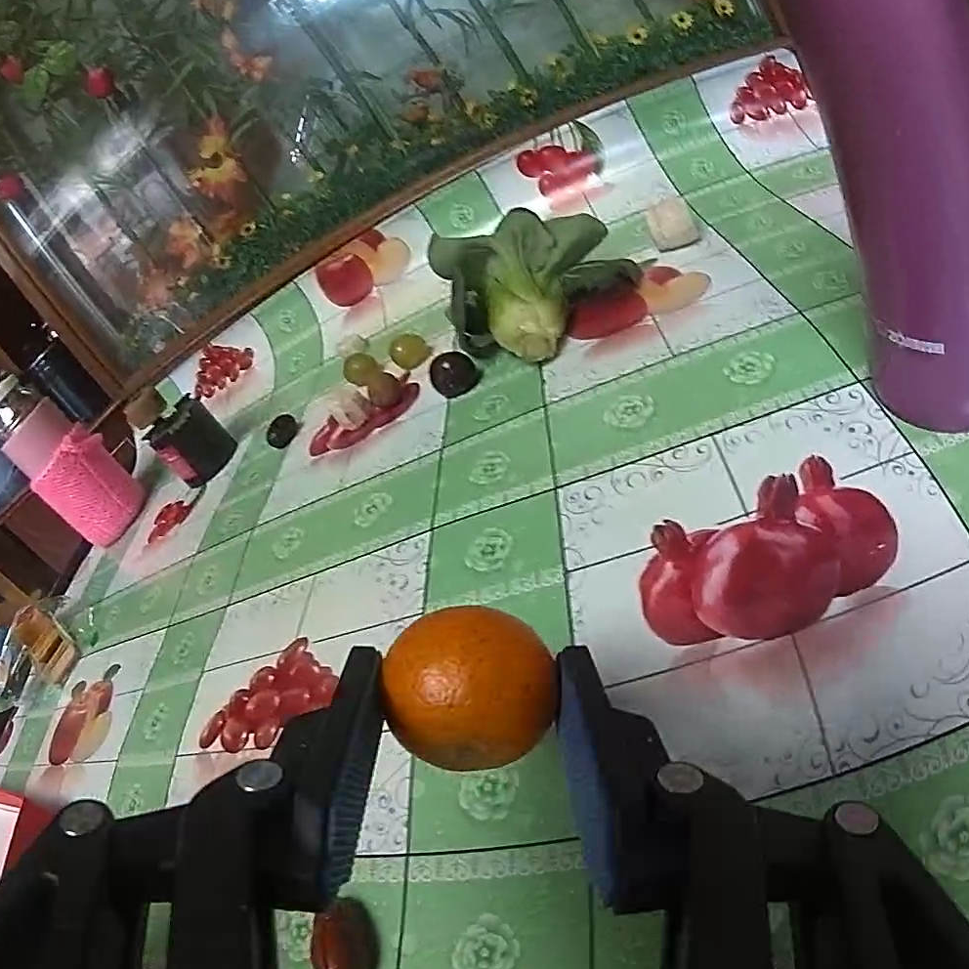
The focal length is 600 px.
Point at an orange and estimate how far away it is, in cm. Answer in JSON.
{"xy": [469, 679], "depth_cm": 10.4}
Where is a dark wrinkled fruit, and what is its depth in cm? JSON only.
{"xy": [344, 947], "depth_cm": 13.6}
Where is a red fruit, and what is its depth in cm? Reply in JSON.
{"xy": [864, 533], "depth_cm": 15.8}
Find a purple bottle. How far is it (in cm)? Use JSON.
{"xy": [941, 353], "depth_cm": 14.3}
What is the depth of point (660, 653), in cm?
17.2
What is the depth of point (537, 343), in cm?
30.9
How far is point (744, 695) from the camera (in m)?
0.148
